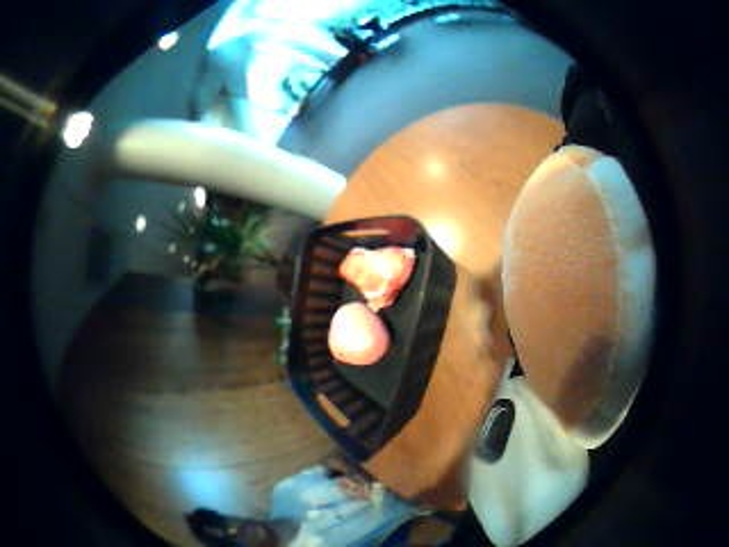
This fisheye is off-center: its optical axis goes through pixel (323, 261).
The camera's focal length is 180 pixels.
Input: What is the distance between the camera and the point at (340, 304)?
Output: 44.3 cm or so.
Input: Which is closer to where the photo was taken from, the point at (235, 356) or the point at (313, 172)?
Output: Should be the point at (235, 356).
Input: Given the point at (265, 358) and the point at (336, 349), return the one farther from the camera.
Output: The more distant is the point at (265, 358).
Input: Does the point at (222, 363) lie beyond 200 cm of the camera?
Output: No
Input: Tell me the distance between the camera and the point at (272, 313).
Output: About 212.8 cm from the camera.
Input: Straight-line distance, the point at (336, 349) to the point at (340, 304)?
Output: It's about 15.1 cm.
